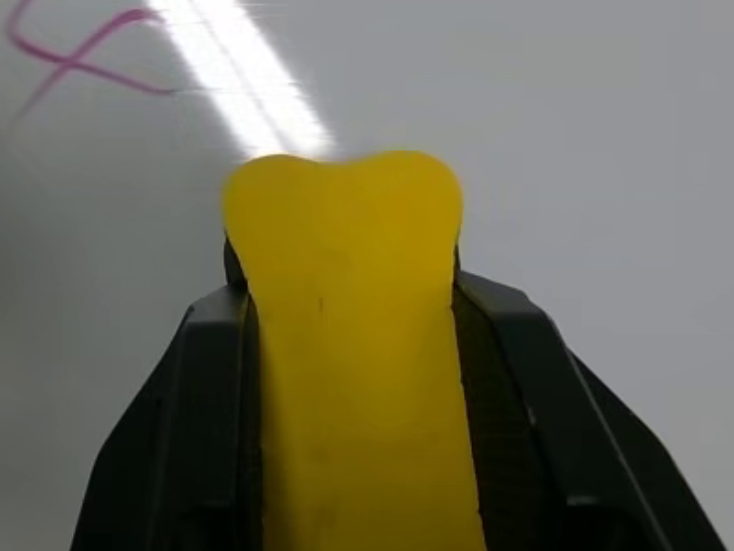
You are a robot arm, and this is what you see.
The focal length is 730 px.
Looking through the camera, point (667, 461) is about 7 cm away.
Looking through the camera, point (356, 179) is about 10 cm away.
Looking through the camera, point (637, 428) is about 7 cm away.
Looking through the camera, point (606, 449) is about 7 cm away.
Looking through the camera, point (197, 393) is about 7 cm away.
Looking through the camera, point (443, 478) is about 8 cm away.
